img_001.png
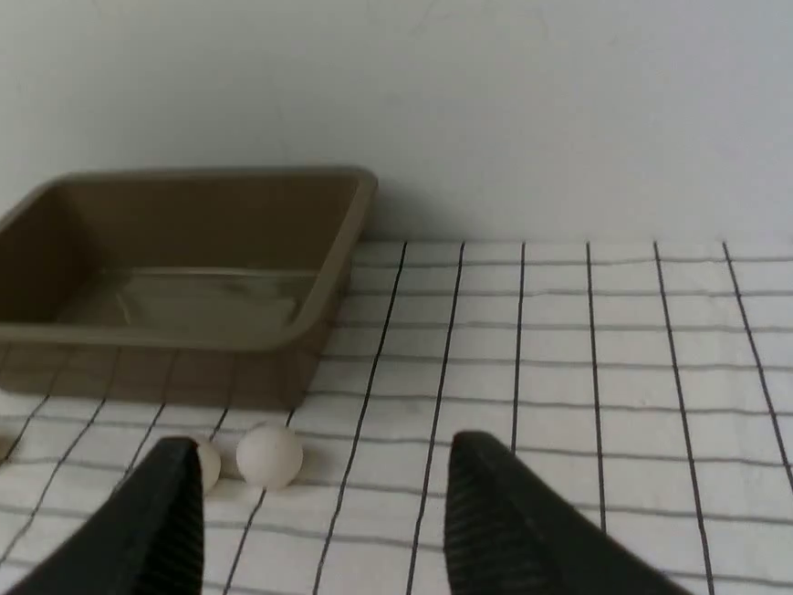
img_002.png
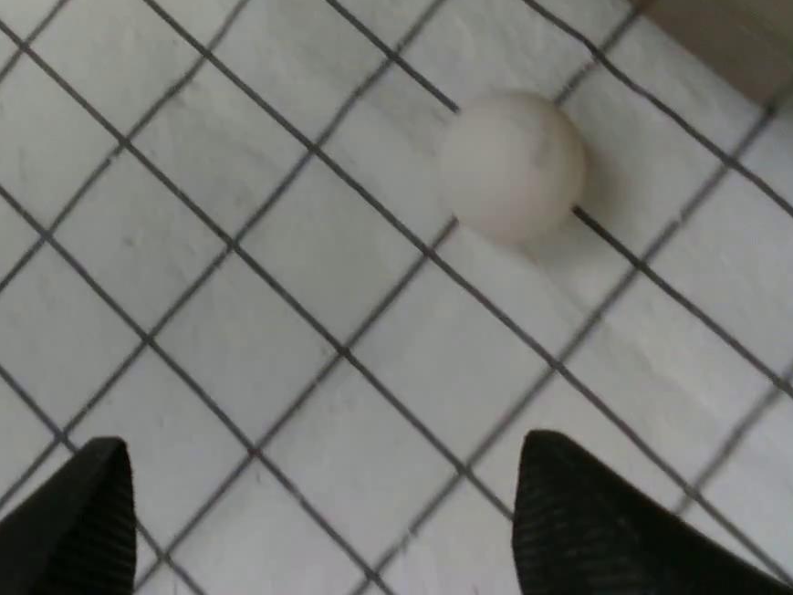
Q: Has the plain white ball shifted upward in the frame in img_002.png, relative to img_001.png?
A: yes
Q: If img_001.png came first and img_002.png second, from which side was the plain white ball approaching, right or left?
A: left
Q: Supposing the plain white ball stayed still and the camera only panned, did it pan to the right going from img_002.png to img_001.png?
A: yes
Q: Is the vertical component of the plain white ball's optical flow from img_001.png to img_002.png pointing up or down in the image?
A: up
